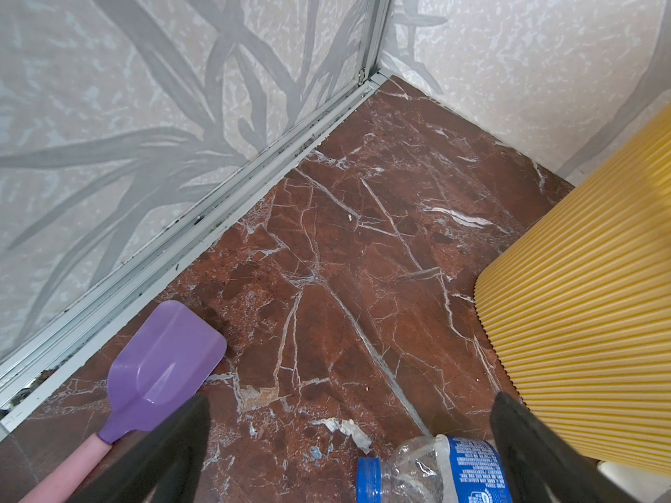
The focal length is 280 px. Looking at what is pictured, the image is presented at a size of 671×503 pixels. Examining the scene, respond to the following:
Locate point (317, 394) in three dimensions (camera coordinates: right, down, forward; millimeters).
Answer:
(-16, 123, 260)

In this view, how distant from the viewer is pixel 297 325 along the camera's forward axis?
284 millimetres

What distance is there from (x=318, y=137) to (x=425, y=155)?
0.523 feet

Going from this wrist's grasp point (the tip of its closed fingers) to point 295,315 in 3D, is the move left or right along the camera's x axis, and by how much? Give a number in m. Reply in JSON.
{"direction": "left", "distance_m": 0.044}

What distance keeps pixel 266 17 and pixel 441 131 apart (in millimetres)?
287

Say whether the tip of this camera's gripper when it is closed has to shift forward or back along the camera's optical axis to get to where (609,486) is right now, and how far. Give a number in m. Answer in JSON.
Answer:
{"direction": "back", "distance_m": 0.039}

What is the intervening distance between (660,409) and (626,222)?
11.3 centimetres

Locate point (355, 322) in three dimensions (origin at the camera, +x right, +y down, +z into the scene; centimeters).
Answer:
(2.2, 7.0, 29.3)

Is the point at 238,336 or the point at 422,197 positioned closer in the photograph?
the point at 238,336

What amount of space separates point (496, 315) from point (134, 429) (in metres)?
0.336

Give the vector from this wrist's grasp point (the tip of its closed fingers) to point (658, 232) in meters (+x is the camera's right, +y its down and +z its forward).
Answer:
(0.172, -0.060, 0.050)

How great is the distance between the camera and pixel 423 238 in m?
0.351

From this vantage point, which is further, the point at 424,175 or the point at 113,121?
the point at 424,175

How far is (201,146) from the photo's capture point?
33.8 cm

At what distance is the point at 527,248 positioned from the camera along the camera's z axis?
24.7 cm

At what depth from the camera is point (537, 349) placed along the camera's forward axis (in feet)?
0.804

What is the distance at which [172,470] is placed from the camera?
8.2cm

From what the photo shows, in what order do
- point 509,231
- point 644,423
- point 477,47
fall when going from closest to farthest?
point 644,423, point 509,231, point 477,47

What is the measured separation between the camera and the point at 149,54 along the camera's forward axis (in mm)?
242

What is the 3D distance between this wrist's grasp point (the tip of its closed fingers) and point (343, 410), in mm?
183

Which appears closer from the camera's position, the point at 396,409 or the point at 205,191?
the point at 396,409

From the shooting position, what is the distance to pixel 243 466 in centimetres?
23.1

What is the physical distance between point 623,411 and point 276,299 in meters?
0.290

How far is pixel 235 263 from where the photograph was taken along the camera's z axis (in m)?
0.304

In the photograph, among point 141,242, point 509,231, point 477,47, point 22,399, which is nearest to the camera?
point 22,399

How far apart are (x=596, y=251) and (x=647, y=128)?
0.242 ft

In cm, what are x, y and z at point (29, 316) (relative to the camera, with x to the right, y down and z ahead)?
(-29.0, 5.8, 28.3)
